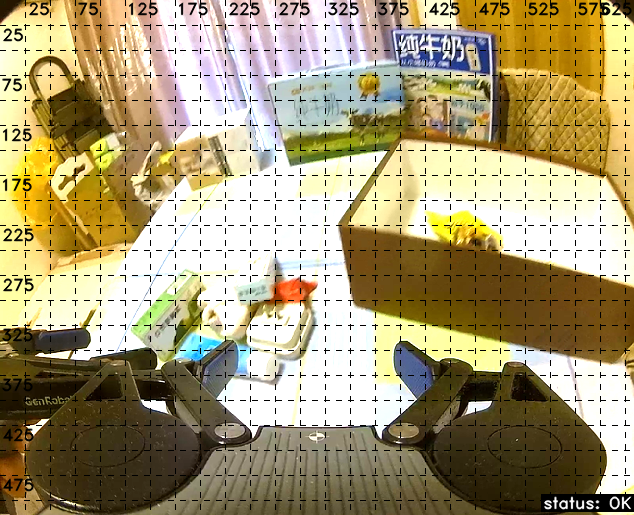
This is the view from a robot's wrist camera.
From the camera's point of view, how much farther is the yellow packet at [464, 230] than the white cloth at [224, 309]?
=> Approx. 50 mm.
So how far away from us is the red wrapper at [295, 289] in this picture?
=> Approx. 337 mm.
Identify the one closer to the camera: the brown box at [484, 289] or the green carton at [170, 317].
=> The brown box.
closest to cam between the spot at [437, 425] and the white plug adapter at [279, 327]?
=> The spot at [437, 425].
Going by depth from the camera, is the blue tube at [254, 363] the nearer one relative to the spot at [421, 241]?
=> No.
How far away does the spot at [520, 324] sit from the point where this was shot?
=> Approx. 235 mm.
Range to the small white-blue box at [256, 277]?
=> Approx. 306 mm.
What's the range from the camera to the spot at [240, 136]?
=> Approx. 584 mm.
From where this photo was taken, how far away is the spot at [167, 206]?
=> Approx. 646 mm.
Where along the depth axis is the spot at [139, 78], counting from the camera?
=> Approx. 1231 mm.
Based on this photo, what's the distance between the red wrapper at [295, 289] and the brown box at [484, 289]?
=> Approx. 201 mm.
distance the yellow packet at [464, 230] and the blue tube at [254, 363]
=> Approx. 315 mm.
